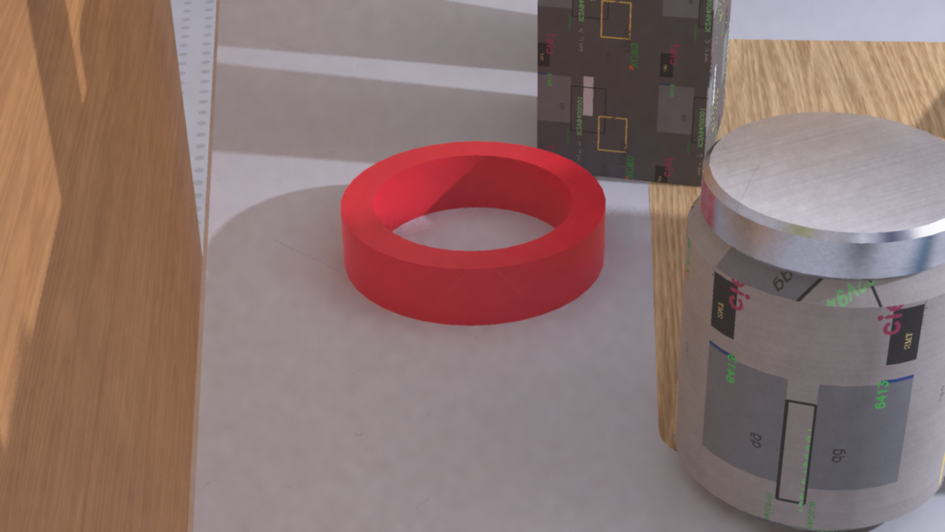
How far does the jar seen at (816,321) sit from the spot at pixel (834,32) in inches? Estimated: 15.9 inches.
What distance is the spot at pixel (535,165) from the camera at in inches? Roughly 24.4 inches from the viewpoint.
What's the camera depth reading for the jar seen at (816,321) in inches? The camera is 16.6 inches from the jar seen at (816,321).
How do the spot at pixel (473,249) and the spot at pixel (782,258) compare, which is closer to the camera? Should be the spot at pixel (782,258).
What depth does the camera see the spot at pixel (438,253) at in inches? Around 22.1 inches.
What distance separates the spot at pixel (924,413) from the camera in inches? It's 17.5 inches away.
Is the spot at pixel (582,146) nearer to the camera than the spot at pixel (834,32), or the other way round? The spot at pixel (582,146) is closest.
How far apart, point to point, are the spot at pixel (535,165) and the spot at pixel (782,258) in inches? Best guess: 8.3 inches.
